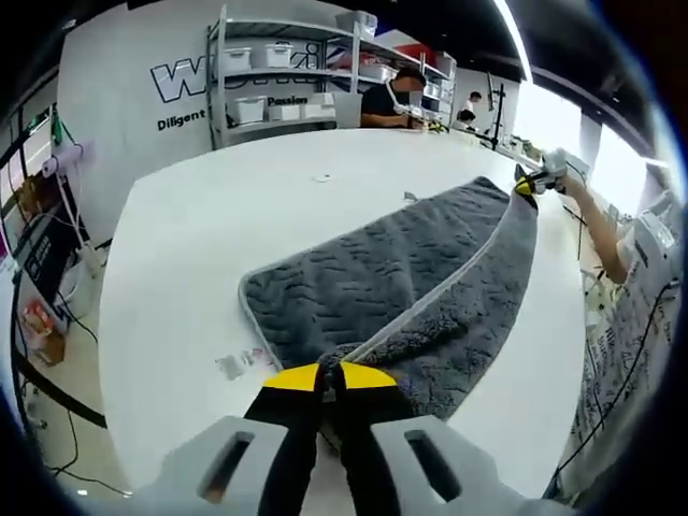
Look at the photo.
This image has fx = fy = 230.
The towel at [398, 285] has a depth from the camera of 23.5 cm.
Looking at the small label at [233, 364] and the spot at pixel [266, 276], what sits nearer the lens is the small label at [233, 364].
Depth comparison of the spot at pixel [198, 91] and the white table at [194, 226]: the farther is the spot at pixel [198, 91].
Between the spot at pixel [429, 387] and the spot at pixel [168, 117], the distance is 270.0 cm.
